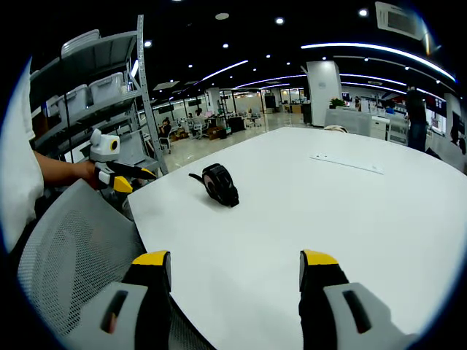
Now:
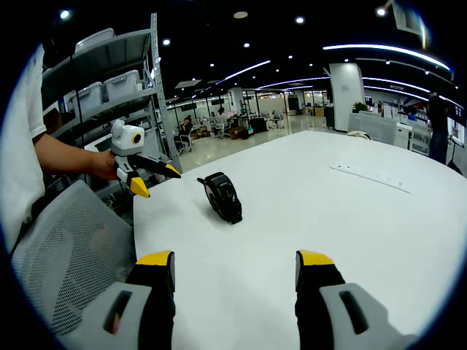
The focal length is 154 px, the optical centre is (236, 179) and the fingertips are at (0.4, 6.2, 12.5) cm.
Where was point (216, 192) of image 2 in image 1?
[215, 179]
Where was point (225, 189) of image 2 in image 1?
[224, 176]
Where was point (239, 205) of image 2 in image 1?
[236, 190]
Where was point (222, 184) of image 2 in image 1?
[221, 172]
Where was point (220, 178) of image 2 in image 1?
[217, 168]
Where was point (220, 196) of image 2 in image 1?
[219, 183]
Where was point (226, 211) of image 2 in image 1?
[225, 196]
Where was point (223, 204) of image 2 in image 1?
[222, 190]
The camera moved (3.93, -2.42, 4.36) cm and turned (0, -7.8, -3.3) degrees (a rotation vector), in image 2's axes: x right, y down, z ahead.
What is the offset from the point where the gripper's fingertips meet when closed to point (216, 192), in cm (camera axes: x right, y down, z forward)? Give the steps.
Same point in image 1: (215, 179)
Lens distortion: small
Without the rotation = (215, 179) rotated by (0, 7.8, 3.3) degrees = (236, 178)
Disparity in x = 236 - 216 = 20 px
Pixels from centre = 236 - 236 = 0 px
Depth = (focal length * move right - pixels from centre * move ahead) / disparity = (154 * 3.93 - 0 * 4.36) / 20 = (605.22 - 0) / 20 = 605.22 / 20 = 30.3 cm
Right of the camera ≈ -3.9 cm
Down from the camera ≈ 2.4 cm
From the fingertips = (right, down, depth) - fingertips = (-3.9, 2.4, 30.3) - (0.4, 6.2, 12.5) = (-4.3, -3.8, 17.8) cm
Between the fingers? no
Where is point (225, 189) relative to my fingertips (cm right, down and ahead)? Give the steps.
Same point in image 1: (224, 176)
Lens distortion: small
Without the rotation = (224, 176) rotated by (0, 7.8, 3.3) degrees = (245, 176)
Disparity in x = 245 - 225 = 20 px
Pixels from centre = 245 - 236 = 9 px
Depth = (focal length * move right - pixels from centre * move ahead) / disparity = (154 * 3.93 - 9 * 4.36) / 20 = (605.22 - 39.24) / 20 = 565.98 / 20 = 28.3 cm
Right of the camera ≈ -1.9 cm
Down from the camera ≈ 1.7 cm
From the fingertips = (right, down, depth) - fingertips = (-1.9, 1.7, 28.3) - (0.4, 6.2, 12.5) = (-2.3, -4.5, 15.8) cm
Between the fingers? no
